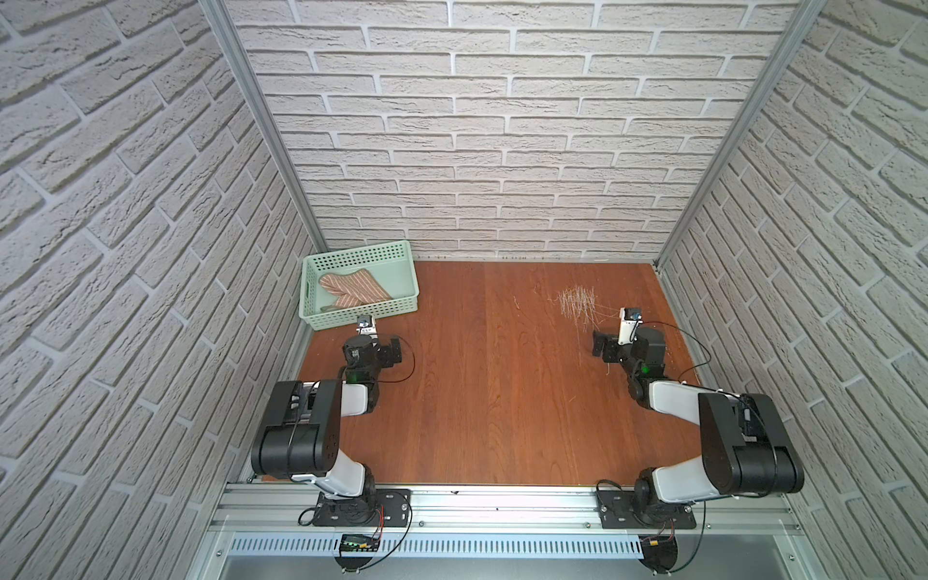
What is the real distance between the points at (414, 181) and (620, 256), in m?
0.77
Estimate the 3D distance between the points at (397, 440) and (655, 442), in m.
0.62
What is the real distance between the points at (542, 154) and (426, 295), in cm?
54.6
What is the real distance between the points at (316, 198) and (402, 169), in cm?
29.9
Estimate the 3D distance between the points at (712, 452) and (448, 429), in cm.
56.6
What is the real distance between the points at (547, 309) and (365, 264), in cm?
63.4
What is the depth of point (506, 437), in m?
0.86
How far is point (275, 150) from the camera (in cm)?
92.3
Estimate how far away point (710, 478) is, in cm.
48.5
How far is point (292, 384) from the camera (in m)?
0.51
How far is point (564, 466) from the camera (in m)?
0.82
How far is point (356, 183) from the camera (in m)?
1.04
